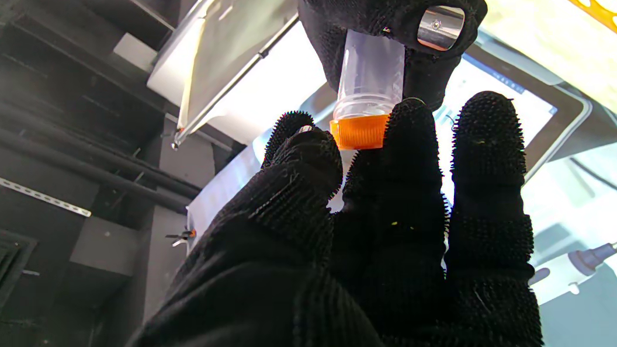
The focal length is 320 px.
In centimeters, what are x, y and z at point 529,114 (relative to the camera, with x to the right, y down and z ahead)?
(47.4, -12.6, 65.6)

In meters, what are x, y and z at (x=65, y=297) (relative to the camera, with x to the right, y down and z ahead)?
(-1.544, 0.787, 2.111)

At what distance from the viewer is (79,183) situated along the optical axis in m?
2.43

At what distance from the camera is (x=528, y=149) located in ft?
2.06

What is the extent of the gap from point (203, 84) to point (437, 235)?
176.8 cm

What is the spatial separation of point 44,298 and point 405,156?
2.39 metres

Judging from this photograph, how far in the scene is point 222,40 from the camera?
1.87 m

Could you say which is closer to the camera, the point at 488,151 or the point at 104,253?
the point at 488,151

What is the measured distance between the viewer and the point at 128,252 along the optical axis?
228.2 centimetres

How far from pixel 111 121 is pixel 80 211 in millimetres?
1350

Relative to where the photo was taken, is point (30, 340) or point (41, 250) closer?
point (30, 340)

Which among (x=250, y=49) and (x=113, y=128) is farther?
(x=113, y=128)

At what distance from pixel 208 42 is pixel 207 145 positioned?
5.296 ft

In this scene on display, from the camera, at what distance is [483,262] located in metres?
0.10

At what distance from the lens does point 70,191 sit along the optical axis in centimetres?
234.6

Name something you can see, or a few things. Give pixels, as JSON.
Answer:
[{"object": "clear test tube", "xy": [368, 79]}, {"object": "orange cap", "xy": [360, 131]}]

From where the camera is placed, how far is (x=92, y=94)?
10.576ft

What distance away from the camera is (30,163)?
227.9 centimetres
